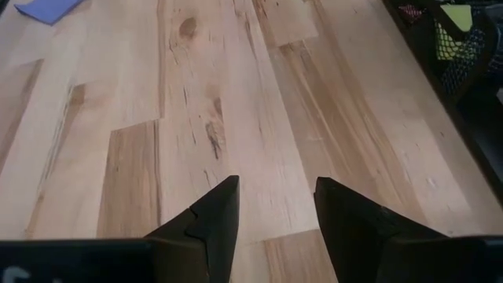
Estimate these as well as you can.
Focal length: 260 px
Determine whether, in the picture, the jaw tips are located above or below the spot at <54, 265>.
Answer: Above.
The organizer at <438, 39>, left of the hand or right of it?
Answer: Right.
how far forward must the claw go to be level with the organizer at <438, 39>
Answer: About 9.4 cm.
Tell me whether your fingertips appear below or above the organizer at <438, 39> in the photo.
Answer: Below.
